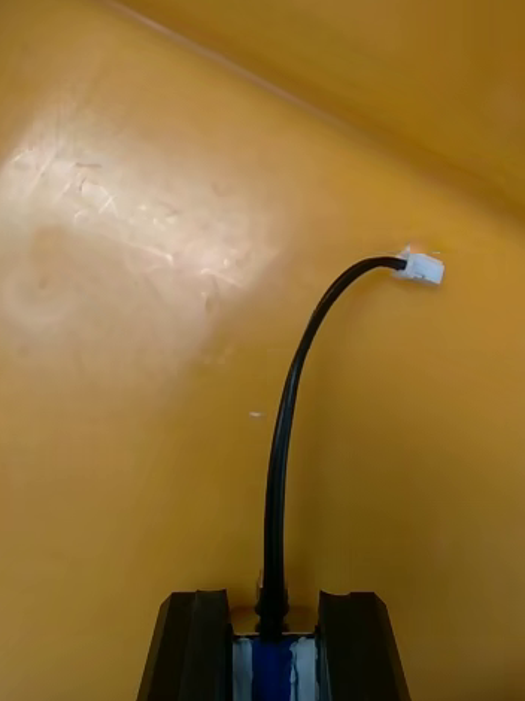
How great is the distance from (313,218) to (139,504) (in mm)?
63

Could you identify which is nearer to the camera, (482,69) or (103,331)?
(482,69)

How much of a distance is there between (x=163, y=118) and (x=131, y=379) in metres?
0.05

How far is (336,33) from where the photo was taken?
9.3cm

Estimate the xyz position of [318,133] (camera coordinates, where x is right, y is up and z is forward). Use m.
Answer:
(0.011, 0.043, 0.114)

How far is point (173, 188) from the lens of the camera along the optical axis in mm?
113

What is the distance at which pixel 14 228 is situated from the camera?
0.11 metres

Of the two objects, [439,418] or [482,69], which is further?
[439,418]

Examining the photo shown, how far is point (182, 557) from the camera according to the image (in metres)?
0.11

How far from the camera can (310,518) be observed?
0.11 metres

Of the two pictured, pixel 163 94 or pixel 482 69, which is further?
pixel 163 94

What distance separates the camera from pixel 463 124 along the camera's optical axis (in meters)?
0.10

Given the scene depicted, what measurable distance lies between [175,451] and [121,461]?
1.0 centimetres

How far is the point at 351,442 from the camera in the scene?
11.0 centimetres

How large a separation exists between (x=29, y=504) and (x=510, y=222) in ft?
0.35

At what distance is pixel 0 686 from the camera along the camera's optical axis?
107 millimetres

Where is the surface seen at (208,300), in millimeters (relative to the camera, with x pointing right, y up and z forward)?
(-10, 10, 112)

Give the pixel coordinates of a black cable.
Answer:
(284, 439)
